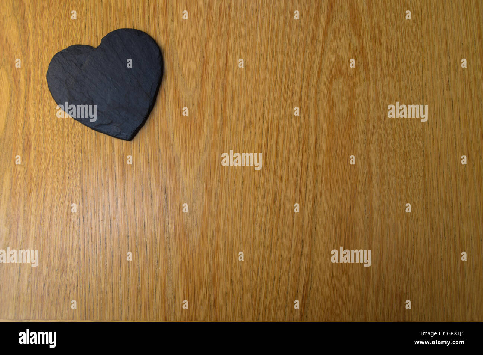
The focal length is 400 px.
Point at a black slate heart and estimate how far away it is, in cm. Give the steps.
Pixel: (109, 81)
Opposite edges: (52, 97), (162, 67)
Span in pixels = √((162 − 52)² + (97 − 67)²) = 114 px
Actual span ≈ 10.0 cm
Distance from the camera = focal length × actual span / span in pixels = 400 × 10.0 / 114 = 35.1 cm
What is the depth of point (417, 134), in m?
0.352
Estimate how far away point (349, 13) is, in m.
0.354
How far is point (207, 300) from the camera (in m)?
0.351
